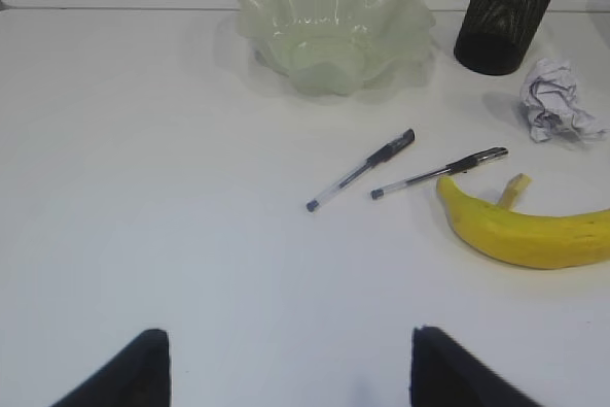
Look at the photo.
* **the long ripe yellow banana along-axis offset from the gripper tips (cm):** 27.2
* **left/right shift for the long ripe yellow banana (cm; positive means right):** +20.5
